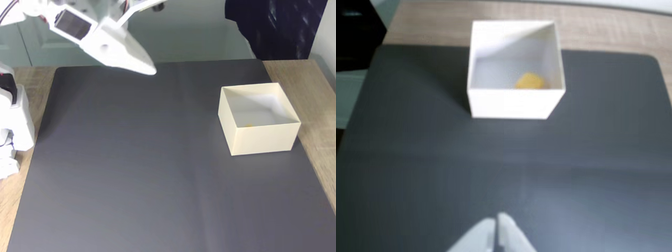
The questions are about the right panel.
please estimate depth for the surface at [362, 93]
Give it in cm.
58.2cm
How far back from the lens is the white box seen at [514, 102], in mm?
507mm
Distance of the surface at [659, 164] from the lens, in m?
0.551m
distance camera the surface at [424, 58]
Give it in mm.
649mm
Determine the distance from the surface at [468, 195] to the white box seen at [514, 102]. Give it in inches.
7.3in
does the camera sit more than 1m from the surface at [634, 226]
no
